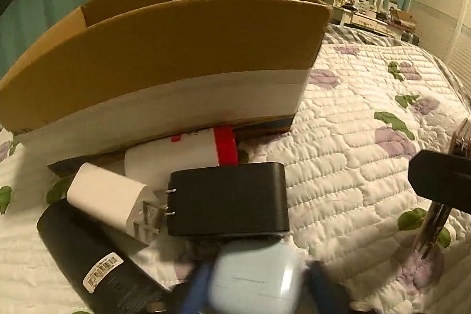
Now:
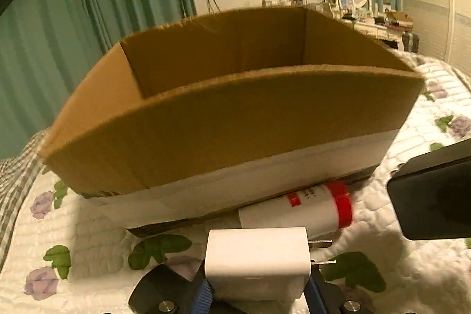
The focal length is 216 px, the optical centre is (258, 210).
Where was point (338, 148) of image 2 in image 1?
[212, 84]
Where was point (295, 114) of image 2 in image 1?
[148, 50]
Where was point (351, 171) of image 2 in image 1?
[246, 117]
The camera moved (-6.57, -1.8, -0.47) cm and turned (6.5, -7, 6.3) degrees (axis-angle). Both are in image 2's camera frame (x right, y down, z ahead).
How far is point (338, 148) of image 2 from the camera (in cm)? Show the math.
Match in image 1: (212, 84)
Lens distortion: too large to triangulate
Depth by eye ≈ 11.7 cm
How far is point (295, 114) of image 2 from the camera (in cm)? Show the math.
Match in image 1: (148, 50)
Lens distortion: too large to triangulate
Depth by eye ≈ 8.9 cm
